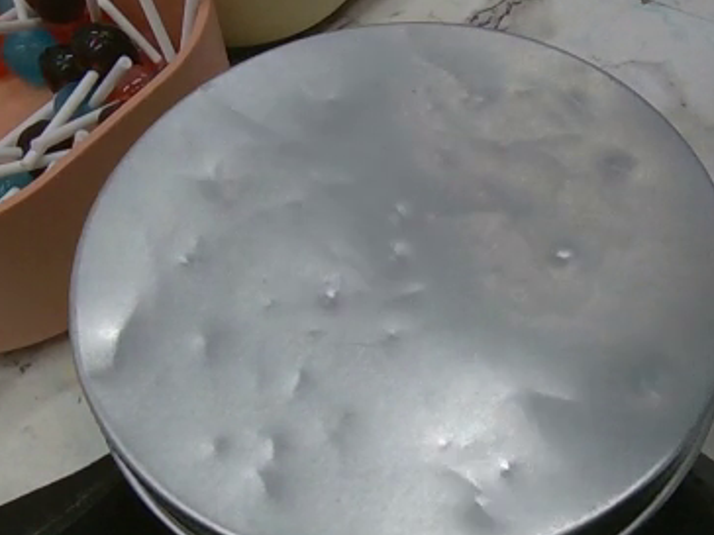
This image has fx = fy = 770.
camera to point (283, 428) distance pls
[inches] 3.3 in
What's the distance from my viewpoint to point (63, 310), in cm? 16.3 cm
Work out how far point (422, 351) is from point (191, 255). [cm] 3.1 cm
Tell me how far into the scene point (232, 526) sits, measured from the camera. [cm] 7.8 cm
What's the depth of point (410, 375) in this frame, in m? 0.086 m
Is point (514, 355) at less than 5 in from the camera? Yes
